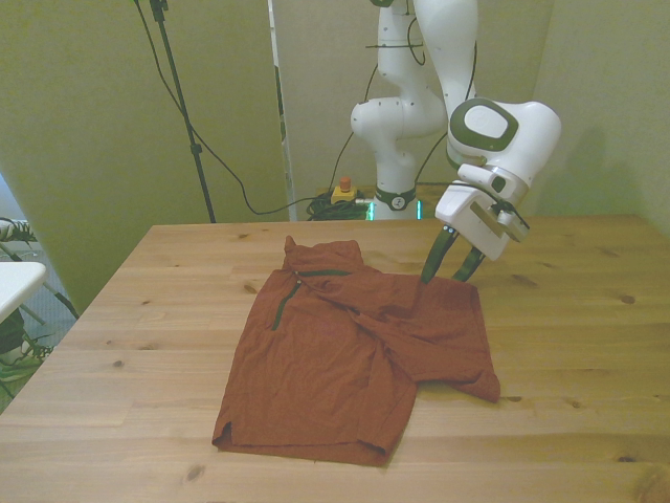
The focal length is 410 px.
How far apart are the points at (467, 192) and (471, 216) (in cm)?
4.8
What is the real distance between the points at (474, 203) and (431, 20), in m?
0.341
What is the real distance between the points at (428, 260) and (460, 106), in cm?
26.6
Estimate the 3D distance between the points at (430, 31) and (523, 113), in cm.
22.8
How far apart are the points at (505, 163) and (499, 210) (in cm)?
7.5
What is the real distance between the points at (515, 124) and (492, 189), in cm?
11.9
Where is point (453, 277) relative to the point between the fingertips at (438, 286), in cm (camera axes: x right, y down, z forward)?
3.6, -1.5, 3.0
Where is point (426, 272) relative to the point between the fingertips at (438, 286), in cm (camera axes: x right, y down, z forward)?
-2.8, -2.6, -3.3
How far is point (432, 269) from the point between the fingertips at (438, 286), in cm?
5.5
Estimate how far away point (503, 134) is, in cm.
65.2
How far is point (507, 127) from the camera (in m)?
0.651
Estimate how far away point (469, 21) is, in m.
0.711
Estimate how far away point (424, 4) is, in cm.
71.6
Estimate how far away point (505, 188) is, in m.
0.646
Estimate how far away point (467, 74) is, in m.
0.787
